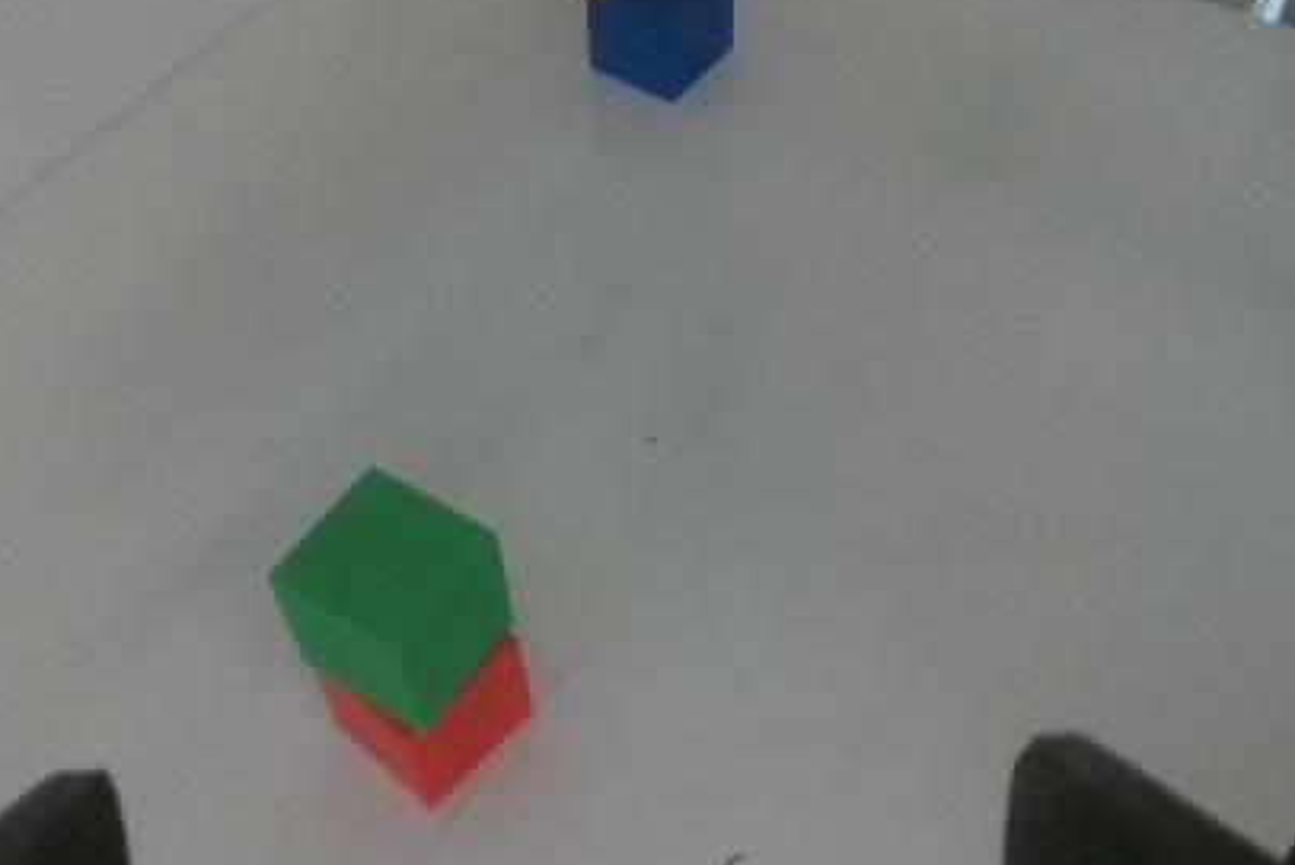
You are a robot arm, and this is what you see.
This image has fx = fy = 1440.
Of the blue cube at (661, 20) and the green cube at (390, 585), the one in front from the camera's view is the green cube.
